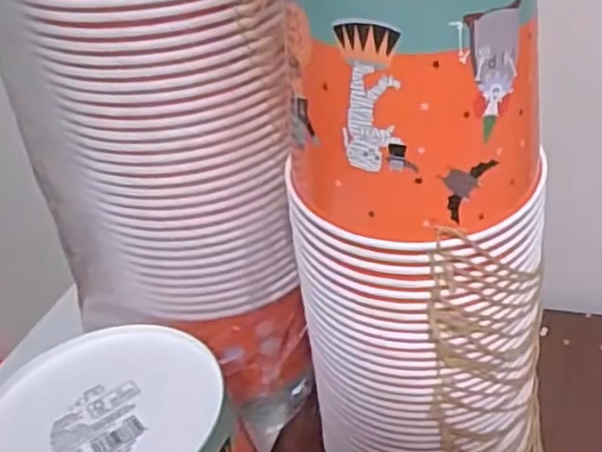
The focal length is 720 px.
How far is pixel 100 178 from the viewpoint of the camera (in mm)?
483

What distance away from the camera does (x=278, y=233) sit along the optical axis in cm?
50.8

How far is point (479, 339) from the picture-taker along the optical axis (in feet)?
1.391

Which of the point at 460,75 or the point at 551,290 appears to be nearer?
the point at 460,75

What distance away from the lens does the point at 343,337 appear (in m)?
0.475

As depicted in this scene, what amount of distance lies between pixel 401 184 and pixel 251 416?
11.08 inches

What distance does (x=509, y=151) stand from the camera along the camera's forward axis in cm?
36.9

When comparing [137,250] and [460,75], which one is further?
[137,250]

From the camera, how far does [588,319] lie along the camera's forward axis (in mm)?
646

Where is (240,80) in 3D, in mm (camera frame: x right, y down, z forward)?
(-35, -90, 450)

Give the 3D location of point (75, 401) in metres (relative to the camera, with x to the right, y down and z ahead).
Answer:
(-0.120, 0.096, 0.422)

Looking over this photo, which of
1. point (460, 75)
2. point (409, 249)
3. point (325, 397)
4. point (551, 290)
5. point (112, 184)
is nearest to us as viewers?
point (460, 75)

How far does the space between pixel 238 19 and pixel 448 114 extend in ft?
0.506

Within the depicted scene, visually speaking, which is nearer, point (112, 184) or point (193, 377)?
point (193, 377)

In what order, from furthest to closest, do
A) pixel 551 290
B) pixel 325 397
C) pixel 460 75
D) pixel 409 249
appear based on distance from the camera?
pixel 551 290
pixel 325 397
pixel 409 249
pixel 460 75

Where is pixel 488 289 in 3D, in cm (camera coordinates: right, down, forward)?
(11.0, 3.7, 40.4)

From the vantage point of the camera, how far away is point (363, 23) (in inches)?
12.97

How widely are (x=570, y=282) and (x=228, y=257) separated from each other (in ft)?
1.125

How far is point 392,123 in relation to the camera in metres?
0.348

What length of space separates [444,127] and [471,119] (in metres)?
0.015

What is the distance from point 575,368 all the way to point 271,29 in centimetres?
38.8

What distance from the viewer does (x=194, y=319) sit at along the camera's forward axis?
513 millimetres

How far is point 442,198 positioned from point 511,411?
200mm
